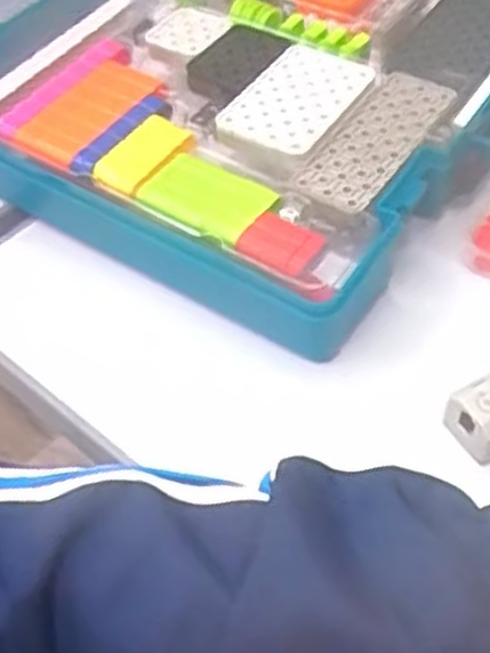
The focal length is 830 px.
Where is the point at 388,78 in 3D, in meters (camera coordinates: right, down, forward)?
(0.072, -0.125, 0.410)

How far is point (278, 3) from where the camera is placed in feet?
1.501

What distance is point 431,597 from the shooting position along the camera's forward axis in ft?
0.774

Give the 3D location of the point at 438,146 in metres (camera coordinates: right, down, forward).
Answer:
(0.090, -0.083, 0.381)

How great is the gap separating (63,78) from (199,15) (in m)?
0.088

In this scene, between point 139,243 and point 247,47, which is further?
point 247,47

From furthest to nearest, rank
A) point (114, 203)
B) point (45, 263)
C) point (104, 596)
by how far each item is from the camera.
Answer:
point (45, 263)
point (114, 203)
point (104, 596)

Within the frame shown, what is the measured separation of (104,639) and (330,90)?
0.271 m

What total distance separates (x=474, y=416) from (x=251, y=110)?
0.588 ft

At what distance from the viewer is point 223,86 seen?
40.3 centimetres

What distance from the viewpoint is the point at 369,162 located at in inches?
14.86

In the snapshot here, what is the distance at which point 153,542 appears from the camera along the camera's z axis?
0.254 meters

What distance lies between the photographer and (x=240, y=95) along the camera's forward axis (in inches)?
15.65

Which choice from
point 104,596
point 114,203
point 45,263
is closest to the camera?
point 104,596

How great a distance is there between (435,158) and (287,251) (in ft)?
0.309

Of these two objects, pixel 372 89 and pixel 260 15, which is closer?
pixel 372 89

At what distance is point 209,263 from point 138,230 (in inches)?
1.72

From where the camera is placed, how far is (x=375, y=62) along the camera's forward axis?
1.395 feet

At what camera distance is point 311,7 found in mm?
448

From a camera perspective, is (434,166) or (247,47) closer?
(434,166)

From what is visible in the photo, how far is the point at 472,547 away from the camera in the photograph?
25.4 cm

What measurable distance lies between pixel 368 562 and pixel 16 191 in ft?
0.879

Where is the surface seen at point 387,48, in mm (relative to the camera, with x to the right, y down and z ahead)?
(76, -148, 435)
